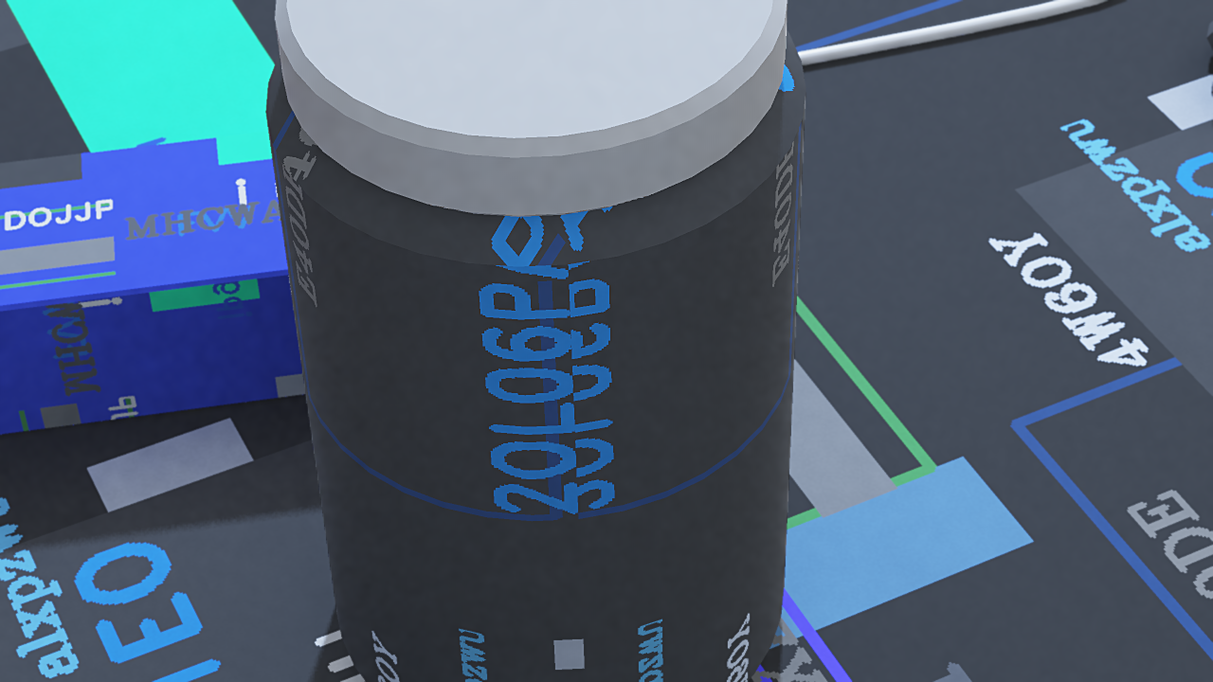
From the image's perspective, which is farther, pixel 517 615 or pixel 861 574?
pixel 861 574

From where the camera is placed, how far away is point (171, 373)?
52.9 cm

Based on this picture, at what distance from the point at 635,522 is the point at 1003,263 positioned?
173mm

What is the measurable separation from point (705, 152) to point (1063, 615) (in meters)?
0.156

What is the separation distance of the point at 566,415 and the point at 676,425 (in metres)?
0.020

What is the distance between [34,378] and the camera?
523mm

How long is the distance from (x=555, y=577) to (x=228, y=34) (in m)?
0.250

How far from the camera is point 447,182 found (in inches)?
14.74

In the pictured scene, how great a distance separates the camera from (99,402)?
20.90 inches

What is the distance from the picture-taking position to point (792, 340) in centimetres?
43.5

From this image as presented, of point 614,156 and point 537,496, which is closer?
point 614,156

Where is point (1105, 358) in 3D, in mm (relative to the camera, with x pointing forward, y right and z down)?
(543, 106, 4)

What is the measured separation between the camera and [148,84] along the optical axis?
2.027 feet

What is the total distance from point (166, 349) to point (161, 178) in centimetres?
3.8

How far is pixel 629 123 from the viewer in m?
0.371

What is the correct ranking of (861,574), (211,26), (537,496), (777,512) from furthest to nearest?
(211,26) > (861,574) > (777,512) > (537,496)

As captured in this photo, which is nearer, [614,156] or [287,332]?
[614,156]

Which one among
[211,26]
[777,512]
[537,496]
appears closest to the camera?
[537,496]

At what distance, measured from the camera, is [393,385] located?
405 millimetres

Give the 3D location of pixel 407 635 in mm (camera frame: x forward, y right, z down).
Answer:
(450, -35, 52)

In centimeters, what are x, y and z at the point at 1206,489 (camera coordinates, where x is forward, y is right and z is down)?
(51.6, 12.1, 3.0)

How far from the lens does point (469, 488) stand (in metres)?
0.414

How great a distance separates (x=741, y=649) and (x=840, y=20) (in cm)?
21.6
